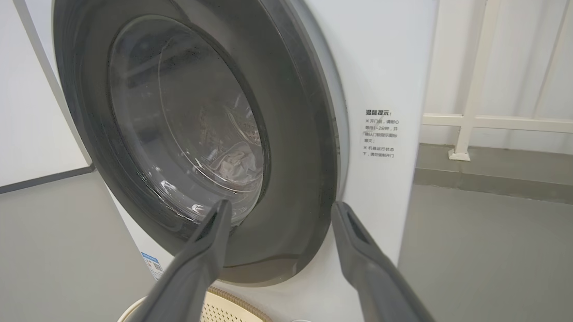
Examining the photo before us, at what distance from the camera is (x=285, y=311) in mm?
420

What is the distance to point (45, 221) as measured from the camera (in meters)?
0.963

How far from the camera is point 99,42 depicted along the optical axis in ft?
1.031

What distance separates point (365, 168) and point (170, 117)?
1.052 ft

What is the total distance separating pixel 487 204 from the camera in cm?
83.6

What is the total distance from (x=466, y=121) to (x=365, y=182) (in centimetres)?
83.7

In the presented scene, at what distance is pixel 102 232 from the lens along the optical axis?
2.884 feet

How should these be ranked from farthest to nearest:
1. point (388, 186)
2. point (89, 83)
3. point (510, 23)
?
point (510, 23) → point (89, 83) → point (388, 186)

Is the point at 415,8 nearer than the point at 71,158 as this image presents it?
Yes

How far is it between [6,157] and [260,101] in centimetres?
174.0

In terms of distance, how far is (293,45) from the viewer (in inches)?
7.34

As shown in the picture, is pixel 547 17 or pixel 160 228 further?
pixel 547 17

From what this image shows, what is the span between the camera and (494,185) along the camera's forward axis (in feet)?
2.841

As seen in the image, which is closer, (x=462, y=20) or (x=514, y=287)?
(x=514, y=287)

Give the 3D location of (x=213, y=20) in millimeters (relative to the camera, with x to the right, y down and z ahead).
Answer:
(-64, -123, 219)

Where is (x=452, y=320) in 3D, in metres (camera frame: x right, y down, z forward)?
(0.343, 0.328, 0.513)

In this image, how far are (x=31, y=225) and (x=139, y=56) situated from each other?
1.119m

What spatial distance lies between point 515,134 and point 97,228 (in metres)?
1.572

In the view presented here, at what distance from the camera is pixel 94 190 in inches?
46.08

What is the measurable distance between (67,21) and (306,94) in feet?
1.084

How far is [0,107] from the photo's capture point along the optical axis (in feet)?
3.684

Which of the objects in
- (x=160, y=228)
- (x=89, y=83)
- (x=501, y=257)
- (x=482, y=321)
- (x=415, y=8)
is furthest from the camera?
(x=501, y=257)

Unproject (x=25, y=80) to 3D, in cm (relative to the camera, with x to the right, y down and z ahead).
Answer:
(-128.3, -40.1, 113.2)
